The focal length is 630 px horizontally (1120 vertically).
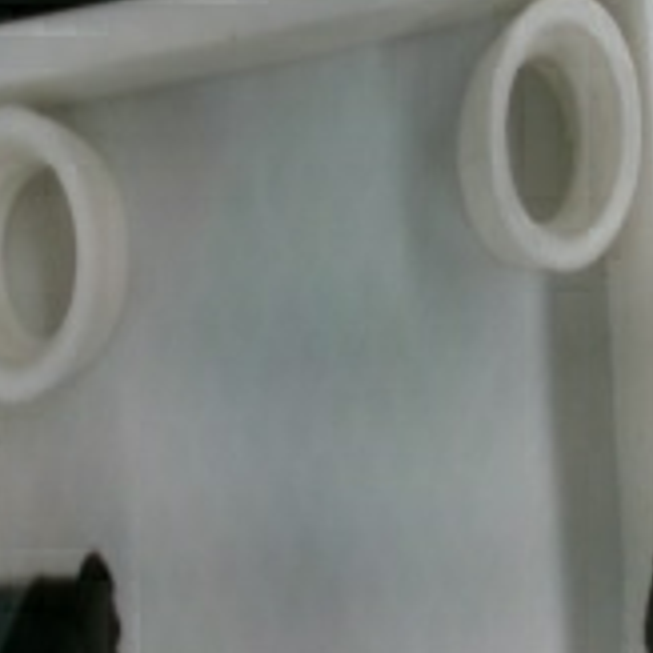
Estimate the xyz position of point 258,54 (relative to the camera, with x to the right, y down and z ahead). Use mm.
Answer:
(-16, -36, 148)

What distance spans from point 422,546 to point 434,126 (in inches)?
2.37

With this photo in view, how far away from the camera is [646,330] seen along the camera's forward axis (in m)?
0.145

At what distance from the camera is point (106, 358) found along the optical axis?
15.6 cm

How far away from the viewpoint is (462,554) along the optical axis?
0.532 feet

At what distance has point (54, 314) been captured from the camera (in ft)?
0.503

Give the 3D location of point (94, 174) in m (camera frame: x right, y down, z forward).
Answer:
(-0.052, -0.019, 0.142)

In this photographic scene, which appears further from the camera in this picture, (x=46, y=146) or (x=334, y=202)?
(x=334, y=202)

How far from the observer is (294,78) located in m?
0.156

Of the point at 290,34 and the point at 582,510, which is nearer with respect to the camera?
the point at 290,34

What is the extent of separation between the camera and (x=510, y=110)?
0.521 feet

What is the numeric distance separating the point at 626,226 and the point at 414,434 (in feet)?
0.191

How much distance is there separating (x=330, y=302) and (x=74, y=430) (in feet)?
0.213

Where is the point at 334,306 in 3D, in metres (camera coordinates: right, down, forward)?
(0.002, -0.003, 0.158)

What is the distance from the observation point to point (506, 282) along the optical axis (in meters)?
0.160

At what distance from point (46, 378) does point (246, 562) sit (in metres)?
0.054

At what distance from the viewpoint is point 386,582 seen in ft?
0.530

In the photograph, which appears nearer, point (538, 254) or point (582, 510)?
point (538, 254)

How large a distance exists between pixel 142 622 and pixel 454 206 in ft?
0.319

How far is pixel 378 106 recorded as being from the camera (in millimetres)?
157

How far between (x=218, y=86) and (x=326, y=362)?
47 mm
